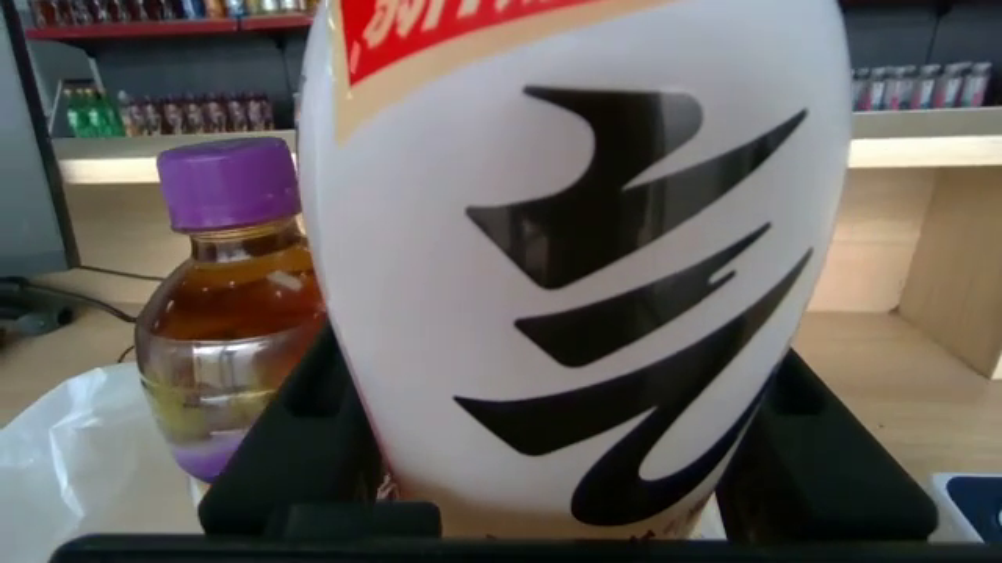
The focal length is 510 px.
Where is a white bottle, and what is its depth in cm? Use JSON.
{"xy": [572, 154], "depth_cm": 4.9}
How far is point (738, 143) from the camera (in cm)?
5.0
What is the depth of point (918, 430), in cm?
33.9
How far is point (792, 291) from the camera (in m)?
0.061
